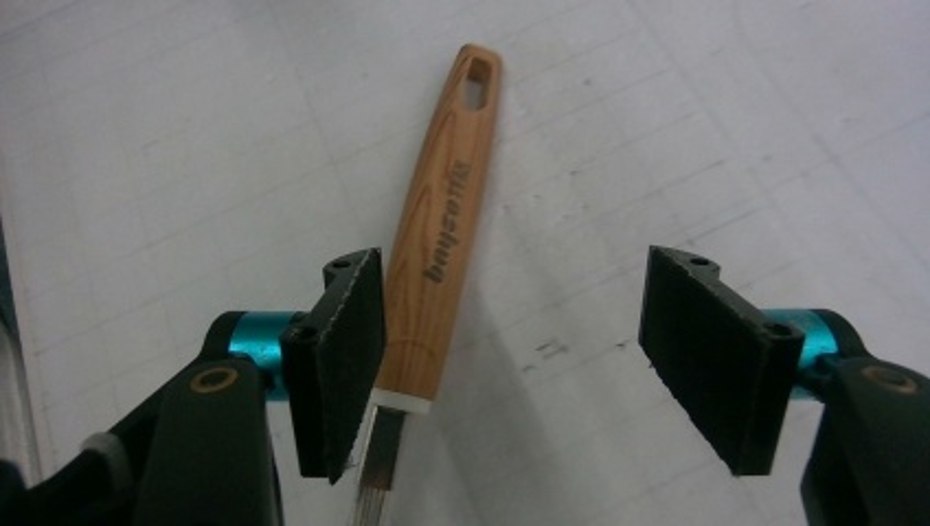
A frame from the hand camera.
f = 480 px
### how wide would u say the wooden handle is
Report lengths in centimeters.
My estimate is 2.1 centimetres.

